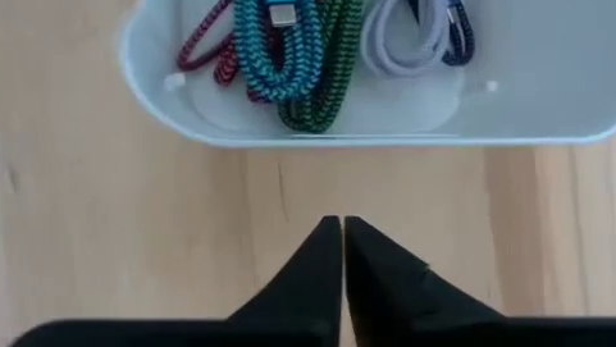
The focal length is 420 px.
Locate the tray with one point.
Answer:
(414, 131)

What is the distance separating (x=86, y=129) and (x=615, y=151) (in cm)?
25.4

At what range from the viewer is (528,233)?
20.5cm

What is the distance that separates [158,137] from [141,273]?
0.179 feet

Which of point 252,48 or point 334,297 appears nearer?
point 334,297

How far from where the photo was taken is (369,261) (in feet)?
0.258

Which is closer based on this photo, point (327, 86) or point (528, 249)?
point (327, 86)

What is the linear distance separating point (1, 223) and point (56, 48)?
0.070 m

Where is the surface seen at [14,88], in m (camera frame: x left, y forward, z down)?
(0.111, 0.154, -0.032)

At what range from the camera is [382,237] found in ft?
0.302

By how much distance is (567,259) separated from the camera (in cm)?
21.1

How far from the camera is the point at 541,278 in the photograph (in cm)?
20.8

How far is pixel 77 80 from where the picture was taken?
15.8cm

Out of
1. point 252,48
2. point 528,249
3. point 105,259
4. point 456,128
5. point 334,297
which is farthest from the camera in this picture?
point 528,249

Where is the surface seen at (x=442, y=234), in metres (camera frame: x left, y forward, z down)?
(-0.063, 0.195, 0.029)

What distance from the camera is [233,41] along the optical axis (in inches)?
6.57

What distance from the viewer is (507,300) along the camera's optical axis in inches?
8.04

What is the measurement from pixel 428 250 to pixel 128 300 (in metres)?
0.131
